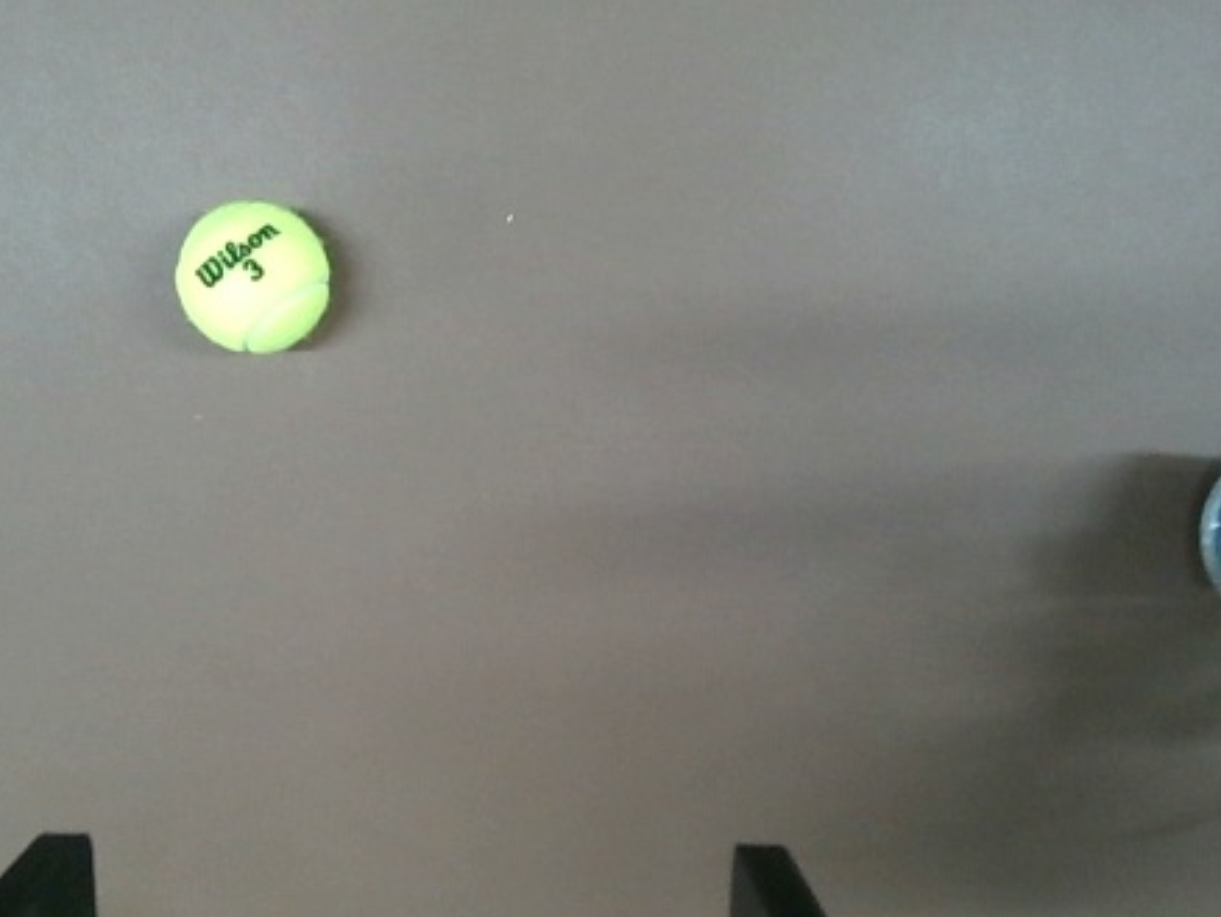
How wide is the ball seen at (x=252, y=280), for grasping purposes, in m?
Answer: Close to 0.070 meters.
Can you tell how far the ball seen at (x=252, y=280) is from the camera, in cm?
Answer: Close to 46.8 centimeters.
